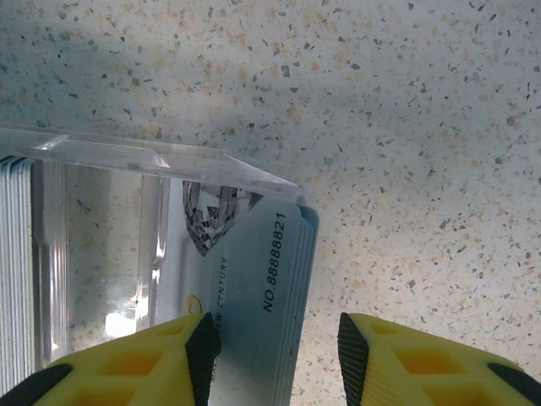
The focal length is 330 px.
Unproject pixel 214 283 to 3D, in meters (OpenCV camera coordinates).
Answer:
(-0.017, 0.023, 0.097)

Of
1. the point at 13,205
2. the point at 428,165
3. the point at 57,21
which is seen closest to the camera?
the point at 13,205

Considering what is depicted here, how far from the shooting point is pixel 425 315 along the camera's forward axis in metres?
0.161

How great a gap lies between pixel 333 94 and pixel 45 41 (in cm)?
11.2

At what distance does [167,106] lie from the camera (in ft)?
0.429

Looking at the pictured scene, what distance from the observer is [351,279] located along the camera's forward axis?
0.154m

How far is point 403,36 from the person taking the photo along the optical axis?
0.132 meters

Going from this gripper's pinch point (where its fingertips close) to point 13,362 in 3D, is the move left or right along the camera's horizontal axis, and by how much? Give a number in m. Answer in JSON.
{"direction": "left", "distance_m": 0.072}

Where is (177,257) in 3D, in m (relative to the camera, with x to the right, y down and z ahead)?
(-0.037, 0.020, 0.131)

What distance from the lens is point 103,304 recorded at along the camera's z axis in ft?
0.480

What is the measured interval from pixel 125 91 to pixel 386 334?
0.123 m

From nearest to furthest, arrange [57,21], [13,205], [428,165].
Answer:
[13,205] < [57,21] < [428,165]

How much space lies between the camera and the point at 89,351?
6.8 cm

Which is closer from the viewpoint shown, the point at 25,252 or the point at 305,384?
the point at 25,252

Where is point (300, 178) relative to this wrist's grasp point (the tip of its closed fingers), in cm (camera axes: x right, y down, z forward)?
(1.1, -4.6, 4.9)

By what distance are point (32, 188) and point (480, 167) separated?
0.548 feet

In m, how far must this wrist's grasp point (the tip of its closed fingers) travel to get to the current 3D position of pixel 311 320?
0.069

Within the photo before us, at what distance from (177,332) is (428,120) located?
0.128 metres

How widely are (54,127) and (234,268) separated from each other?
3.84 inches

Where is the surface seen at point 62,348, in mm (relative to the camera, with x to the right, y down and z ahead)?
(-95, 64, 149)

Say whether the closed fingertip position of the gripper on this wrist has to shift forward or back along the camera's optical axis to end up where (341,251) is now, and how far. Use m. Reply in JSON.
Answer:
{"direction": "forward", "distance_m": 0.057}

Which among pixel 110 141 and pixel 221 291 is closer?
pixel 221 291

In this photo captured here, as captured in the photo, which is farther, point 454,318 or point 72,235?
point 454,318

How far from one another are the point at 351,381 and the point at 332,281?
0.072 meters

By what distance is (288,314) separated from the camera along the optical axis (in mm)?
82

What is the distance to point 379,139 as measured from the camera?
141 mm

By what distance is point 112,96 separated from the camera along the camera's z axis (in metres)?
0.128
